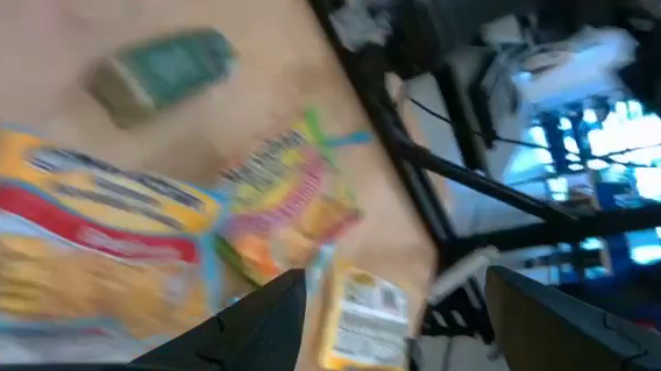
the packet near (98, 238) lateral side relative to the gripper:
left
lens-to-packet near (98, 238) distance:
0.197 m
